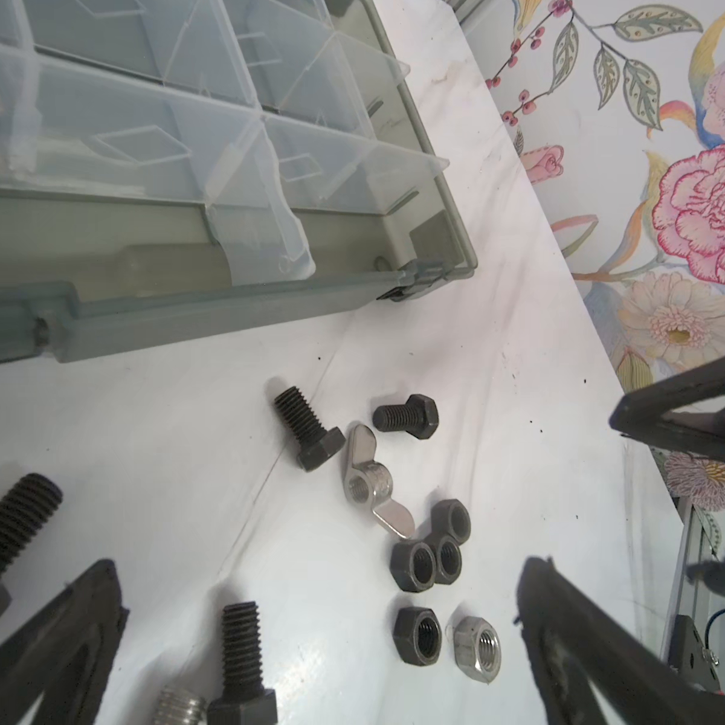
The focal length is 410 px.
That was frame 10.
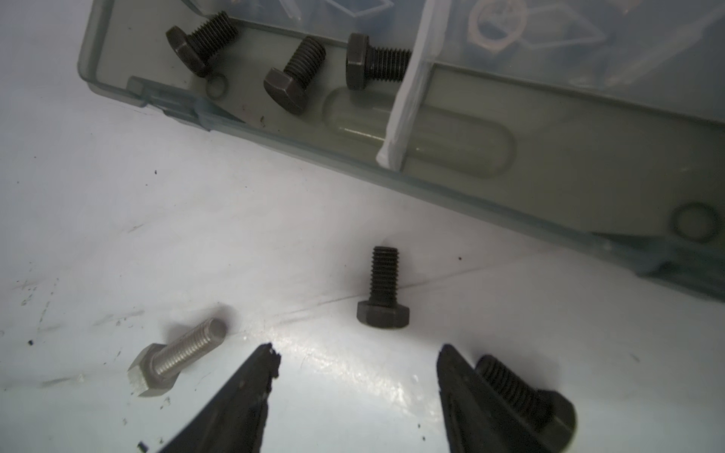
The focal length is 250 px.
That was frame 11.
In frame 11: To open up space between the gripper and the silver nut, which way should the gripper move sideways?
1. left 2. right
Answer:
2
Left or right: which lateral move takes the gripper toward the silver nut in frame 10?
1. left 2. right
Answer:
2
